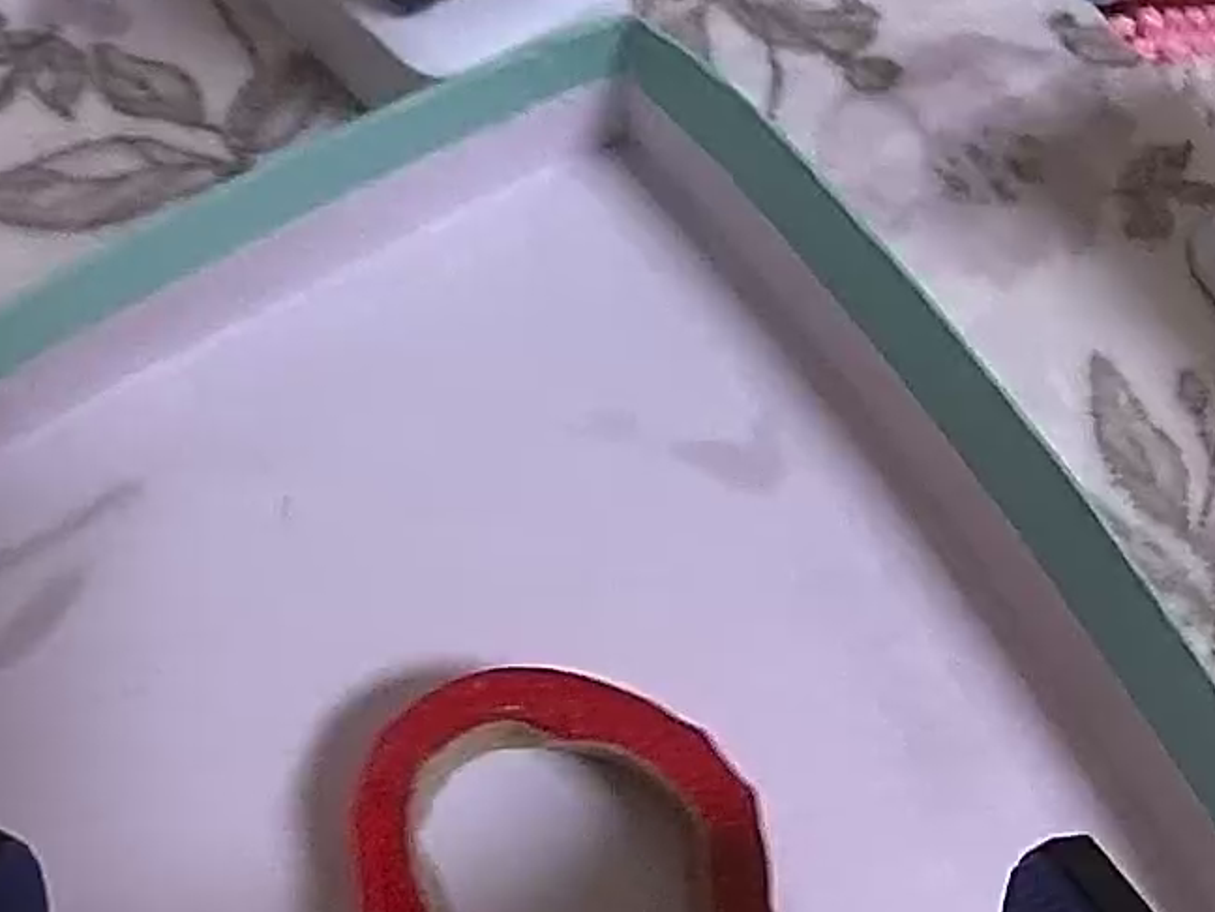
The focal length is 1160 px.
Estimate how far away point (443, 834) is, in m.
0.160
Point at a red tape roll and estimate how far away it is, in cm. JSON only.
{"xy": [509, 706], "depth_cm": 15.1}
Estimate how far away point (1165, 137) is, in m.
0.210
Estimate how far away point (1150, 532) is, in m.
0.175
